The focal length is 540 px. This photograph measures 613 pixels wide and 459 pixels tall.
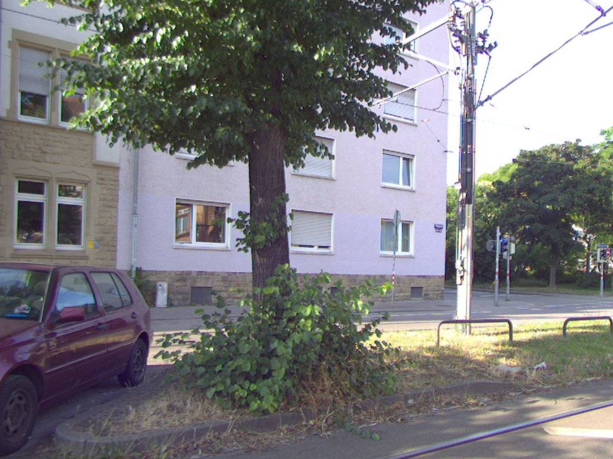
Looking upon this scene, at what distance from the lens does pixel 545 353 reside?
818 centimetres

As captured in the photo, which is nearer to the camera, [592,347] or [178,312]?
[592,347]

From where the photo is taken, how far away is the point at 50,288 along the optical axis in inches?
193

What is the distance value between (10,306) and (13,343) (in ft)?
1.93

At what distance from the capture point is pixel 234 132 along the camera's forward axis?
18.5 ft

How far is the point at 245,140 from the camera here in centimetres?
573

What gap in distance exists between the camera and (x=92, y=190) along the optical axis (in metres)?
16.6

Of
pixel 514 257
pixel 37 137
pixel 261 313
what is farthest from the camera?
pixel 514 257

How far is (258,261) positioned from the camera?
222 inches

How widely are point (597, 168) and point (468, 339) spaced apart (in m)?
35.0

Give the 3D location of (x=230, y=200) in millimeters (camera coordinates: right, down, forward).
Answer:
(-2689, -971, 19185)

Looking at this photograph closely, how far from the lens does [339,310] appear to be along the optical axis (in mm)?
5863

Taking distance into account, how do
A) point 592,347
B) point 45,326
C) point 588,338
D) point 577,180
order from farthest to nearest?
1. point 577,180
2. point 588,338
3. point 592,347
4. point 45,326

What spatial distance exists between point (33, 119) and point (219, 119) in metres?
13.1

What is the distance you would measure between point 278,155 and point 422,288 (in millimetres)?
19145

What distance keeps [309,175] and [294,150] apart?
14.1m

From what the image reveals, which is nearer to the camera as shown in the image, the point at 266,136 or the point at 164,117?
the point at 164,117

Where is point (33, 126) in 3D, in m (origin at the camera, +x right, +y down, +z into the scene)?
(-7.79, -2.80, 15.70)

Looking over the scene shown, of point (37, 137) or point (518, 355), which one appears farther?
point (37, 137)

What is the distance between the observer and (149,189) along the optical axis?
17.6 meters

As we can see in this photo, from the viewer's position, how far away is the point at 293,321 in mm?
5180

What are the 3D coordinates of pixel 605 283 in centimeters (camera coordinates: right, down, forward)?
(2409, 417, 4286)

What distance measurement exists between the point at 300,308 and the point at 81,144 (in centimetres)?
1366
